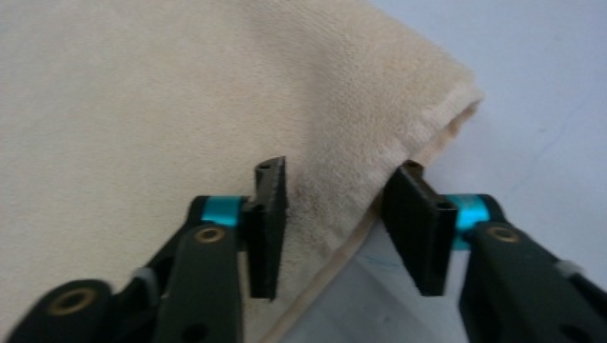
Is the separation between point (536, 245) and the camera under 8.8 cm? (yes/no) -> Yes
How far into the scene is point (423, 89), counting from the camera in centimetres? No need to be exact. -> 9
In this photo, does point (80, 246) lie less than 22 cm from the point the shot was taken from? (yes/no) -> Yes
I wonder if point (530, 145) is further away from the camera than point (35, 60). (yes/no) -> No
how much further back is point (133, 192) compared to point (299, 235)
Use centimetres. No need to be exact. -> 3
